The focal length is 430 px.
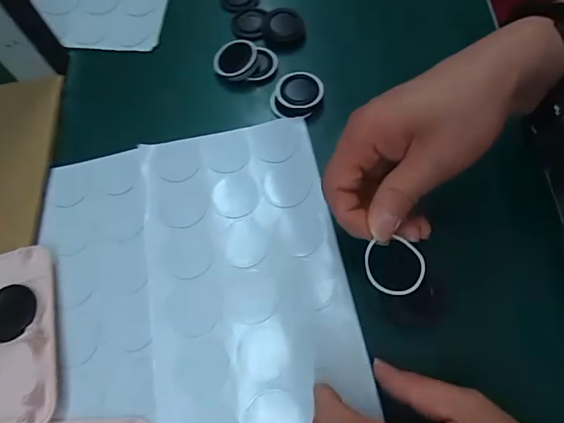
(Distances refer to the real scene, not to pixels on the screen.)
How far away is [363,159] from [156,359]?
189 millimetres

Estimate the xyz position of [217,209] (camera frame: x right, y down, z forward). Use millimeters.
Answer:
(-50, -1, 333)

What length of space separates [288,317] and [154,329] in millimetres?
93

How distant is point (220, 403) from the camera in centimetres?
27.6

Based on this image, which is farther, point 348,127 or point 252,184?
point 252,184

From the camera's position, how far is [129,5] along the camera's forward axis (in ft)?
1.423

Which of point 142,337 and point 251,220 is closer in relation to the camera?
point 142,337

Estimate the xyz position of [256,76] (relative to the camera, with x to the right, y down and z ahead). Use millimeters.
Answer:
(-23, -122, 386)

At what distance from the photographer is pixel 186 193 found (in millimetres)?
340

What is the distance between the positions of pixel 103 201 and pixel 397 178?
0.229 metres

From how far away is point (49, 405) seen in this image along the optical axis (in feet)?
0.860

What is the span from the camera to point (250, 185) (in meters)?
0.343

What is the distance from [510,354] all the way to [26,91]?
0.436m

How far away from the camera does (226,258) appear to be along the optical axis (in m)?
0.320

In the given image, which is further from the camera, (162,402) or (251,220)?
(251,220)

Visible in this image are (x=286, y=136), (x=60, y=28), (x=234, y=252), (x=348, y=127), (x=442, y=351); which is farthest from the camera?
(x=60, y=28)

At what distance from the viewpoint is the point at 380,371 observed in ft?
0.855

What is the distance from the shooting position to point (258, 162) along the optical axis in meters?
0.351

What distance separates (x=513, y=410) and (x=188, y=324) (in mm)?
212

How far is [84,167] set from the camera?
35.3cm

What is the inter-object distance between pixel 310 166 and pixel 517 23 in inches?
6.55

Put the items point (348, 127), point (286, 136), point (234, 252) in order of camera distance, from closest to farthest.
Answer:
point (348, 127)
point (234, 252)
point (286, 136)

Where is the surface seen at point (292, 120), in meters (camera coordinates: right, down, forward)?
(0.009, -0.078, 0.365)
